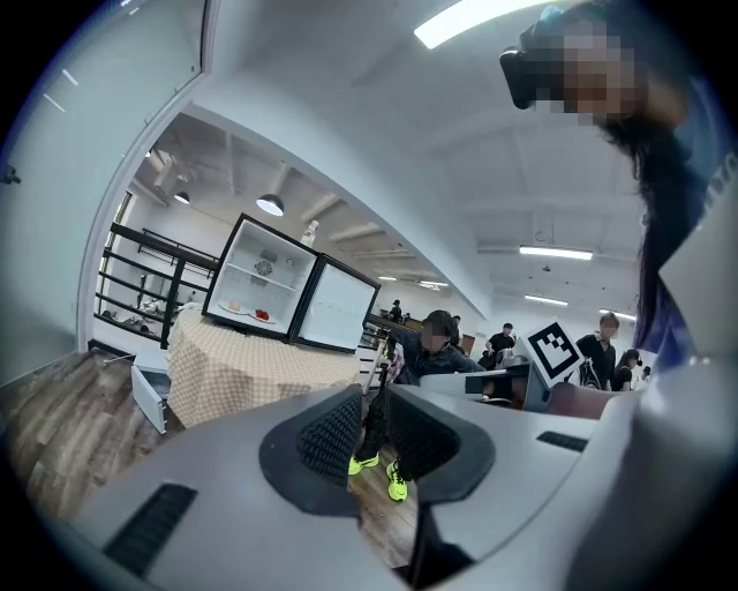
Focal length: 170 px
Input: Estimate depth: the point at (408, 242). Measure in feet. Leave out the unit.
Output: 7.6
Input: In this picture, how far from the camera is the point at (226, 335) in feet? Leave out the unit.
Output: 1.9
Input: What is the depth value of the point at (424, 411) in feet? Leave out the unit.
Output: 0.2
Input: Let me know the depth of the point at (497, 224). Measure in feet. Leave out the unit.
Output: 8.2
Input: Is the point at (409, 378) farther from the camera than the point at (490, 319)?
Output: No.
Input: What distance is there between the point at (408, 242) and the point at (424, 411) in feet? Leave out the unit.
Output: 8.0
